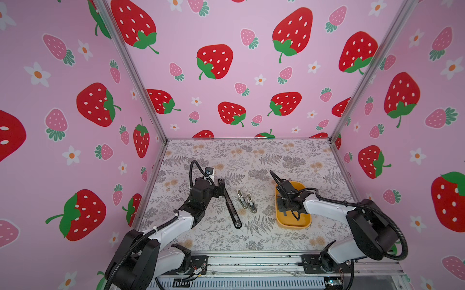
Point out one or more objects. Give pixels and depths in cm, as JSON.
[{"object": "black long stapler", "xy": [237, 224], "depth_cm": 85.1}, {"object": "aluminium base rail", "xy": [278, 271], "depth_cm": 74.3}]
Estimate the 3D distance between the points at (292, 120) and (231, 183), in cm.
57.7
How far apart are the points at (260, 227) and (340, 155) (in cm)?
76.3
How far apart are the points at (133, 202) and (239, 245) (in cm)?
59.0
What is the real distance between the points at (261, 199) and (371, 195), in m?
0.57
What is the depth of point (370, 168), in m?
0.91
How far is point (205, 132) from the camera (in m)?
1.24
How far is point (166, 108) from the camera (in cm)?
107.8
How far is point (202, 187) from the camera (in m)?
0.66
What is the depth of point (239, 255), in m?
0.79
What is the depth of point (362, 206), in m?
0.50
